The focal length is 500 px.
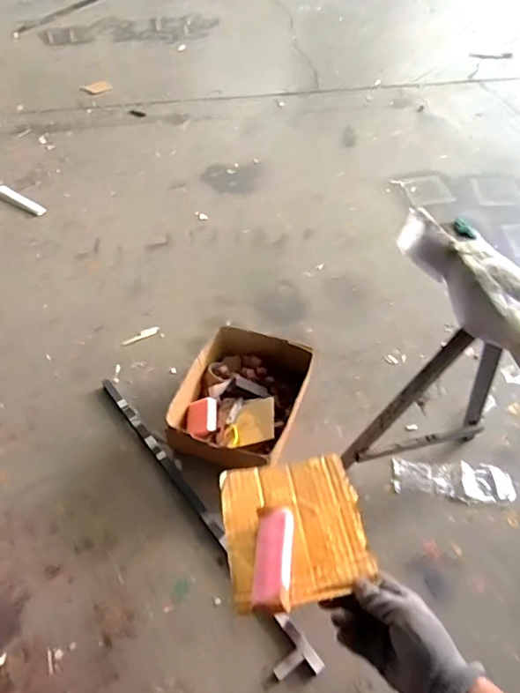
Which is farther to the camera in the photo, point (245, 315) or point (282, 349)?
point (245, 315)

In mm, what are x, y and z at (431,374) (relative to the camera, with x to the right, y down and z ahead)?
(414, 67, 1202)

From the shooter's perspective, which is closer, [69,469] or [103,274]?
[69,469]

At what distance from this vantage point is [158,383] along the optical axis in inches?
67.85

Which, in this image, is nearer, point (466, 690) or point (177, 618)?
point (466, 690)

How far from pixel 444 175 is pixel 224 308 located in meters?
1.463

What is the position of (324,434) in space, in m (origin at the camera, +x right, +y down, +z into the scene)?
(0.209, 0.283, 1.608)

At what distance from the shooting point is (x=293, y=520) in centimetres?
54.9

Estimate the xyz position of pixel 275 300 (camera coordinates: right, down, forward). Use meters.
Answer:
(0.062, -0.185, 1.985)

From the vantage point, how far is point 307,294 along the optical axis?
2.040m

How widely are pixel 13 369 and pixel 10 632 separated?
878mm

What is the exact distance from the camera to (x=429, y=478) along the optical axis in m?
1.534

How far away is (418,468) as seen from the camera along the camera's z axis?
1.554 m

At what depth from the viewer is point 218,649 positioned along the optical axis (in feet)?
3.972

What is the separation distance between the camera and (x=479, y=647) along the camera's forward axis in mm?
1287

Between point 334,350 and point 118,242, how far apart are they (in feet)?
3.758

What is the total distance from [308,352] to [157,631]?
902 millimetres

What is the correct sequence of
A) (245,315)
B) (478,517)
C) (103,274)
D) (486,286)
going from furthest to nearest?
(103,274) → (245,315) → (478,517) → (486,286)

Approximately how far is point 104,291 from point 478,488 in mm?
1568

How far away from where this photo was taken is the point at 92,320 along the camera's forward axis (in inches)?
76.29

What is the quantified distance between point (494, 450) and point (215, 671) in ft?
3.452

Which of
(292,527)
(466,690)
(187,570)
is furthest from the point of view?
(187,570)

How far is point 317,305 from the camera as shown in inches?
79.25
